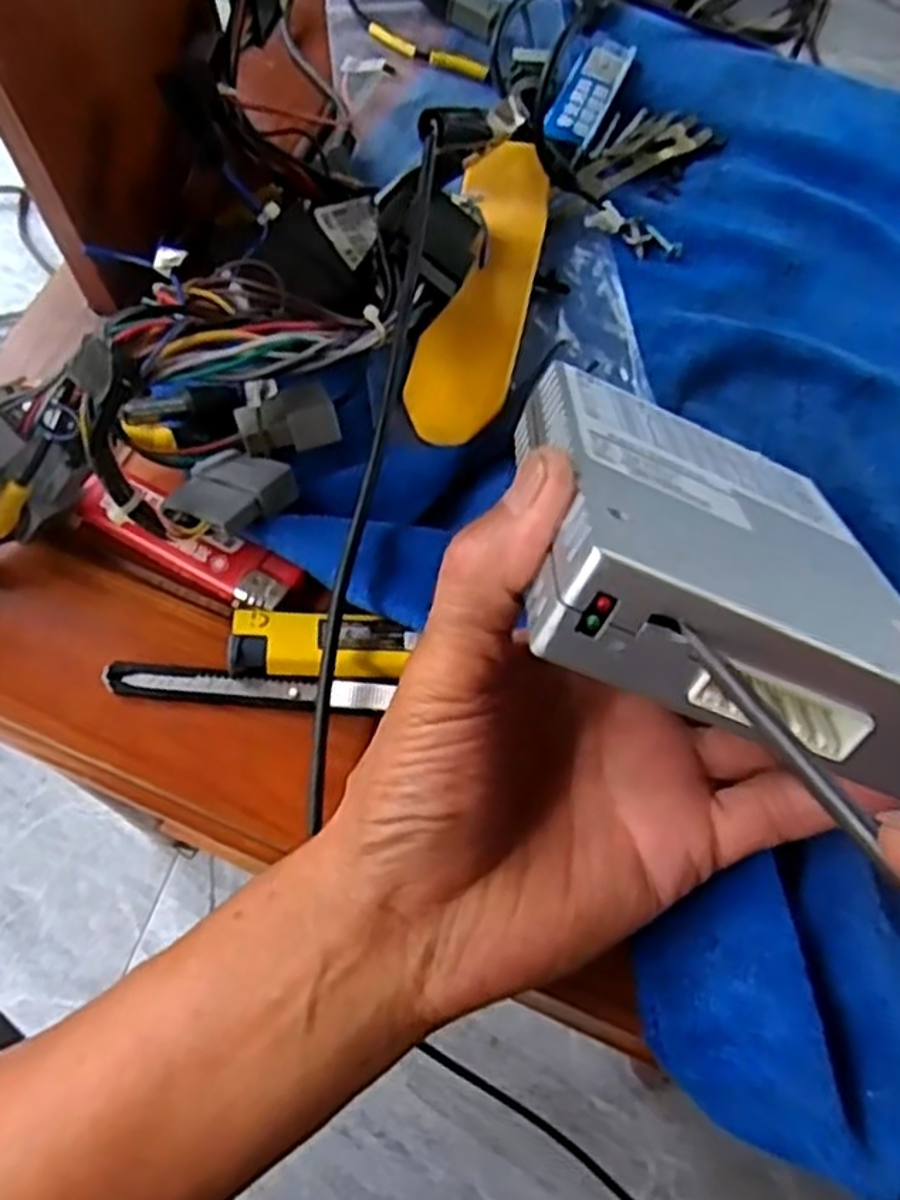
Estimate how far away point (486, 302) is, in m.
0.351
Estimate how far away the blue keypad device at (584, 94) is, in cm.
41.1
